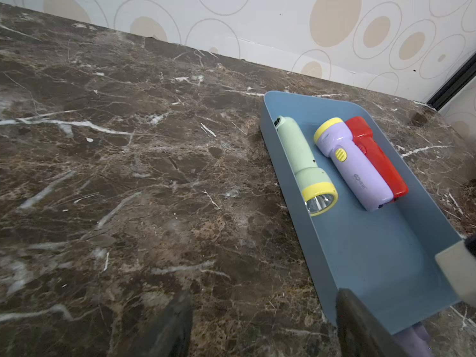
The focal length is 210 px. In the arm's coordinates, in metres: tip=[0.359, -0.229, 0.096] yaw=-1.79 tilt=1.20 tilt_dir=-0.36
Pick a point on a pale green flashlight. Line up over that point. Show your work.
Pale green flashlight: pixel (316, 185)
Spot straight below the gripper: (225, 331)
Error right in the image ≈ 0.067 m
Error up in the image ≈ 0.109 m
Image right, in the arm's axes = (cos(yaw), sin(yaw)) = (cos(-1.79), sin(-1.79)) = (-0.217, -0.976)
Image up, in the arm's axes = (-sin(yaw), cos(yaw)) = (0.976, -0.217)
Move = error right * image right + error up * image up = 0.067 * (-0.217, -0.976) + 0.109 * (0.976, -0.217) = (0.092, -0.089) m
New position = tip + move = (0.359, -0.229) + (0.092, -0.089) = (0.451, -0.318) m
Distance to move = sqrt(0.092^2 + (-0.089)^2) = 0.128 m
Lined up to begin with (within 0.02 m)? 0.128 >= 0.02, so no
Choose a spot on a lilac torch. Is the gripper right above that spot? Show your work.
Lilac torch: pixel (333, 138)
Spot straight below the gripper: (225, 331)
Error right in the image ≈ 0.113 m
Error up in the image ≈ 0.201 m
Image right, in the arm's axes = (cos(yaw), sin(yaw)) = (cos(-1.79), sin(-1.79)) = (-0.217, -0.976)
Image up, in the arm's axes = (-sin(yaw), cos(yaw)) = (0.976, -0.217)
Move = error right * image right + error up * image up = 0.113 * (-0.217, -0.976) + 0.201 * (0.976, -0.217) = (0.172, -0.154) m
New position = tip + move = (0.359, -0.229) + (0.172, -0.154) = (0.531, -0.383) m
Distance to move = sqrt(0.172^2 + (-0.154)^2) = 0.231 m
Lined up (within 0.02 m)? 0.231 >= 0.02, so no
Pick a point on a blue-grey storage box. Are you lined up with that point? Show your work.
Blue-grey storage box: pixel (369, 252)
Spot straight below the gripper: (225, 331)
Error right in the image ≈ 0.152 m
Error up in the image ≈ 0.074 m
Image right, in the arm's axes = (cos(yaw), sin(yaw)) = (cos(-1.79), sin(-1.79)) = (-0.217, -0.976)
Image up, in the arm's axes = (-sin(yaw), cos(yaw)) = (0.976, -0.217)
Move = error right * image right + error up * image up = 0.152 * (-0.217, -0.976) + 0.074 * (0.976, -0.217) = (0.039, -0.164) m
New position = tip + move = (0.359, -0.229) + (0.039, -0.164) = (0.398, -0.393) m
Distance to move = sqrt(0.039^2 + (-0.164)^2) = 0.169 m
Lined up (within 0.02 m)? 0.169 >= 0.02, so no
